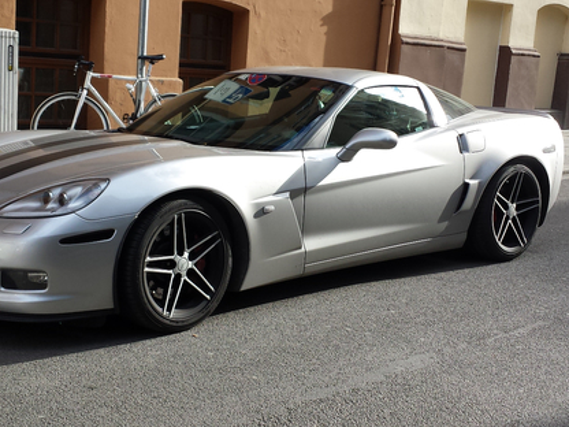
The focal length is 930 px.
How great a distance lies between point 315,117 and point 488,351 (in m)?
1.76

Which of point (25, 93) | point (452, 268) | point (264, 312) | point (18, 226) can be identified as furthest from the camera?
point (25, 93)

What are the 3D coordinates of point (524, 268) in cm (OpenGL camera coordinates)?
(171, -40, -671)

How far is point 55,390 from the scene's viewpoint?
394cm

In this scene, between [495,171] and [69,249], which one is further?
[495,171]

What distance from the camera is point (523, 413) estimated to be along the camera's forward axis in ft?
13.2

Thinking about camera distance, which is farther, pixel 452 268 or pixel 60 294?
pixel 452 268

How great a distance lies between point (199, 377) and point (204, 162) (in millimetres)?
1255

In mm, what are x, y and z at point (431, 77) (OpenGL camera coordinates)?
(2274, 2109, -14472)

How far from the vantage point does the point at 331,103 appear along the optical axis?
575 centimetres

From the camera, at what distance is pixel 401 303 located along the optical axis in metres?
5.66

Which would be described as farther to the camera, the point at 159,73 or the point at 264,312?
the point at 159,73

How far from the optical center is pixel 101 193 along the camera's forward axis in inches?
176

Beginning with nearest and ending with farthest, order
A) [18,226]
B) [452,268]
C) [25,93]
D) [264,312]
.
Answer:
1. [18,226]
2. [264,312]
3. [452,268]
4. [25,93]

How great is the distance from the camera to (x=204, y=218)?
191 inches

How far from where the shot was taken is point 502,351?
4.86 meters

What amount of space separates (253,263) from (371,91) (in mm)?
1583

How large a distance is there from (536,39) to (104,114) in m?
10.3

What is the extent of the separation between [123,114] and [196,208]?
241 inches

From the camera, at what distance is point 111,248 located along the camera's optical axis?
445 cm

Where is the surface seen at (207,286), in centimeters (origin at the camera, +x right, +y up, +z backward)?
(-41, -39, -494)

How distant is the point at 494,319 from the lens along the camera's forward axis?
5422 millimetres

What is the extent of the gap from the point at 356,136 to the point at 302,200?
530 mm
